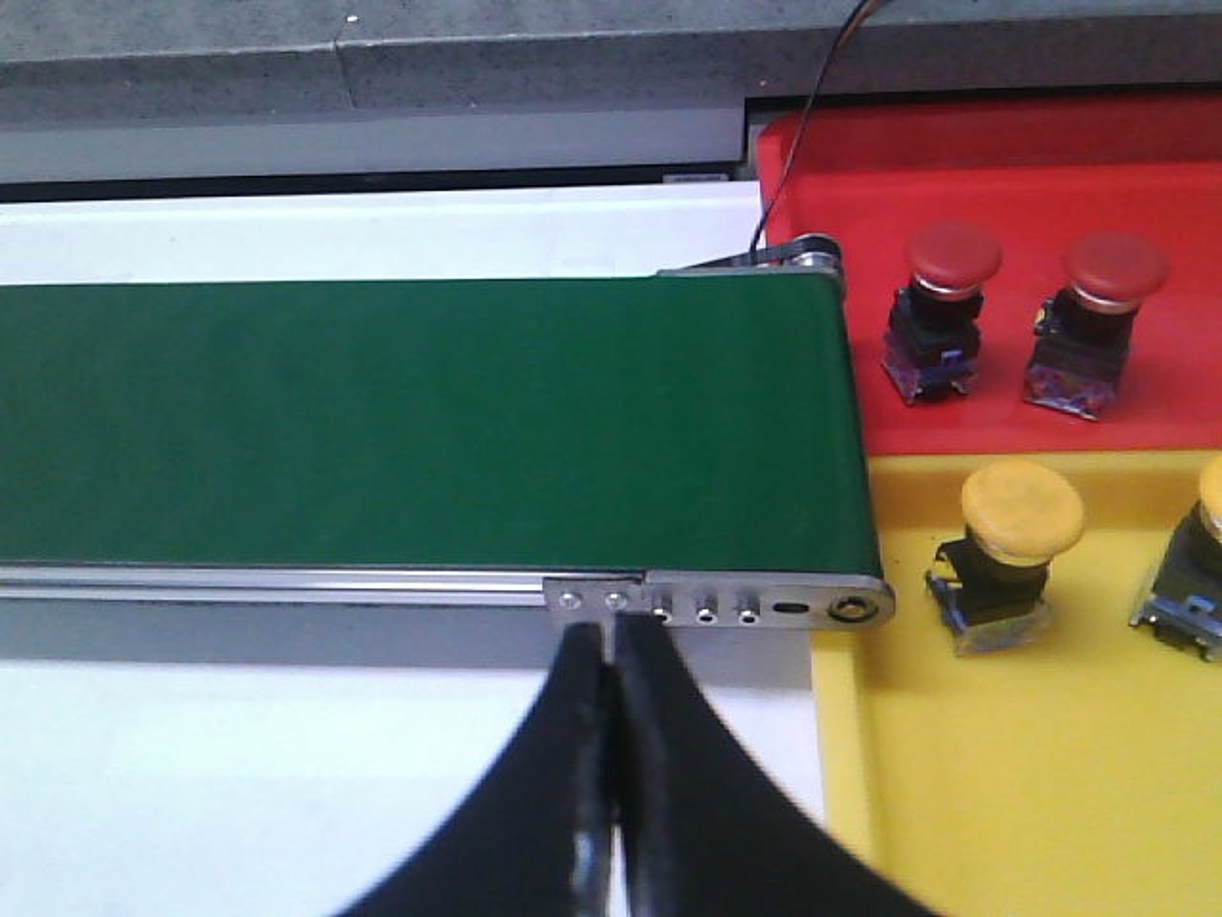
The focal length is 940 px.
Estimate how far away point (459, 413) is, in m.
0.361
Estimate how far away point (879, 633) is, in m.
0.362
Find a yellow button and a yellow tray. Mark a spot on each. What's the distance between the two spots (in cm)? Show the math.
Yellow button: at (1024, 514), depth ~ 30.1 cm
Yellow tray: at (1041, 778), depth ~ 32.1 cm
Difference in the image plane ~ 9.2 cm
Depth difference = 32.1 - 30.1 = 2.0 cm
Straight-line distance = sqrt(difference in the image plane**2 + depth difference**2) = sqrt(9.2**2 + 2.0**2) = 9.4 cm
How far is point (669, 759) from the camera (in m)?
0.081
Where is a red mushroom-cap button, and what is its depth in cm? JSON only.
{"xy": [951, 256], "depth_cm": 38.2}
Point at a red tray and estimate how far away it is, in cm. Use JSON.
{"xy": [1037, 170], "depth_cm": 53.9}
